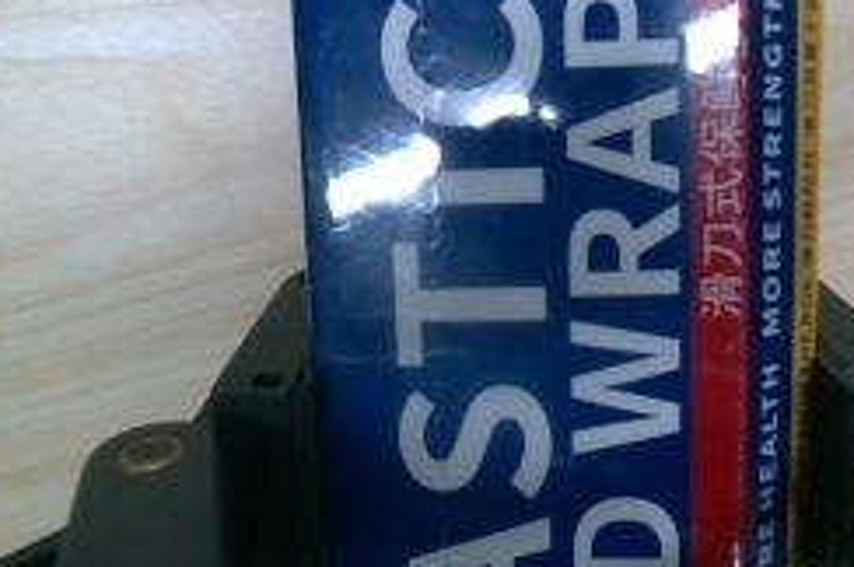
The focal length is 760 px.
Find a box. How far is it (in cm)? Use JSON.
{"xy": [554, 267], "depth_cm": 6.4}
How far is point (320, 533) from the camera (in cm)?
7.0
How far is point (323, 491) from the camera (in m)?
0.069
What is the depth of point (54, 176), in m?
0.128
